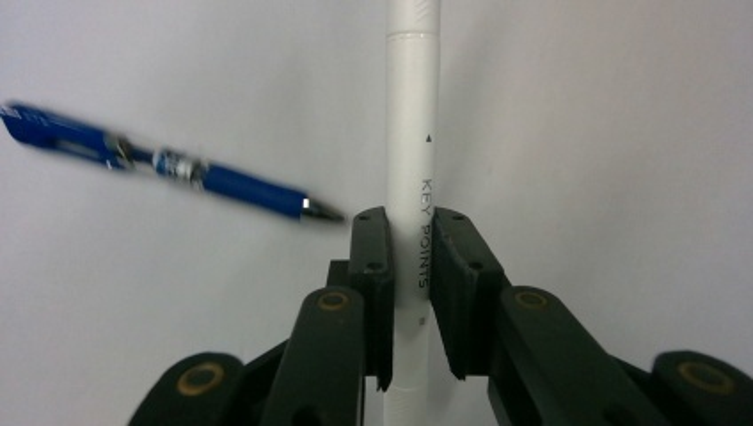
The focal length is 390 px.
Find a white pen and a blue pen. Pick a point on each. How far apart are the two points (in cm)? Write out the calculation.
White pen: at (412, 151), depth ≈ 8.2 cm
Blue pen: at (169, 165), depth ≈ 14.4 cm
Difference across the image ≈ 8.5 cm
Depth difference = 14.4 − 8.2 = 6.2 cm
Distance = √(difference across the image² + depth difference²) = √(8.5² + 6.2²) = 10.5 cm
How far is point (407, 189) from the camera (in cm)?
8.3
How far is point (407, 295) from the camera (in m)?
0.091
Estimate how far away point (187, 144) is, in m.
0.155
